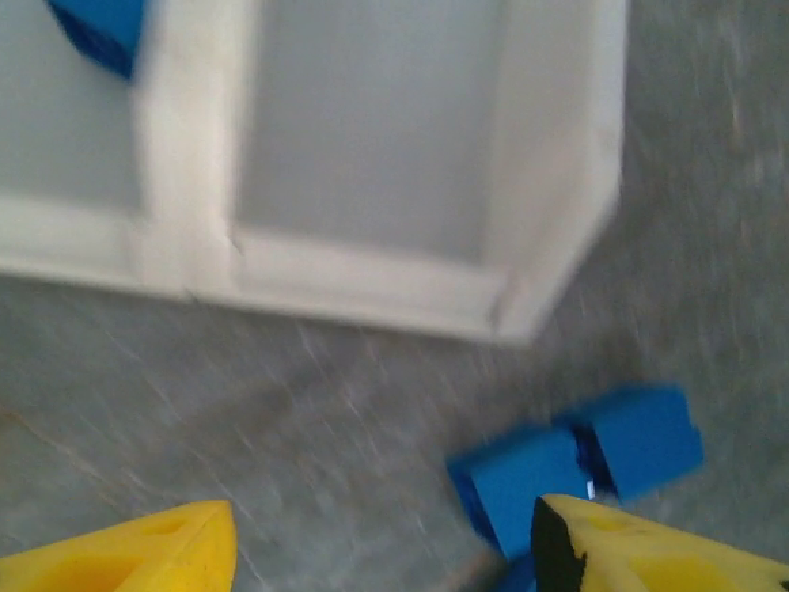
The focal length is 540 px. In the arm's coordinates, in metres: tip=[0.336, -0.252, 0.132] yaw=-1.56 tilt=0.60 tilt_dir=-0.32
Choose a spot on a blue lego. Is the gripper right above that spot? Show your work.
Blue lego: at (102, 27)
Going straight down, the gripper lands at: (316, 451)
Error right in the image ≈ -0.073 m
Error up in the image ≈ 0.142 m
Image right, in the arm's axes = (cos(yaw), sin(yaw)) = (cos(-1.56), sin(-1.56)) = (0.011, -1.000)
Image up, in the arm's axes = (-sin(yaw), cos(yaw)) = (1.000, 0.011)
Move = error right × image right + error up × image up = -0.073 × (0.011, -1.000) + 0.142 × (1.000, 0.011) = (0.141, 0.075) m
Target = tip + move = (0.336, -0.252) + (0.141, 0.075) = (0.477, -0.177) m
Length of the move = √(0.141² + 0.075²) = 0.160 m
Lined up (within 0.02 m)? 0.160 ≥ 0.02, so no
